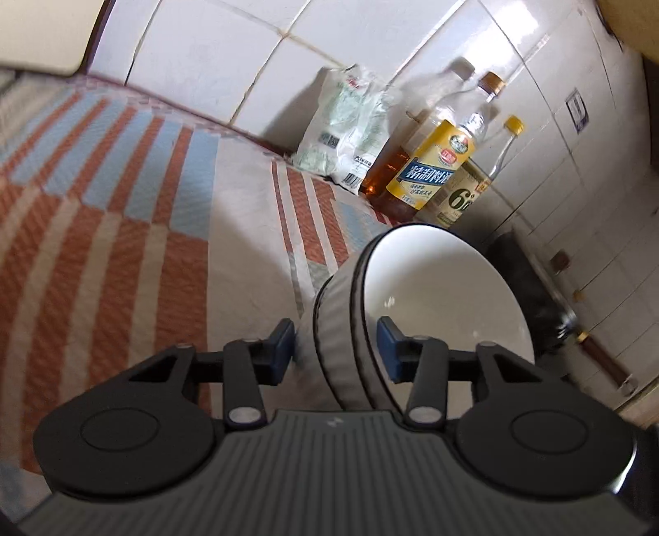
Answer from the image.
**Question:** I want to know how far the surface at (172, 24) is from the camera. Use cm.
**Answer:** 23.1 cm

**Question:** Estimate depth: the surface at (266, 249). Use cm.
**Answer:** 23.5 cm

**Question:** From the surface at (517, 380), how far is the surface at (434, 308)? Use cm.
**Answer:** 10.8 cm

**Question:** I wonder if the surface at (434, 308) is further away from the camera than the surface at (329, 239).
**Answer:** No

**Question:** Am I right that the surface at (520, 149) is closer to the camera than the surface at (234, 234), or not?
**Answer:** No

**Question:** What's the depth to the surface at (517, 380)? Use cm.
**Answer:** 7.3 cm

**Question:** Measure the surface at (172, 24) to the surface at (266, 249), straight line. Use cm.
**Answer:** 27.8 cm

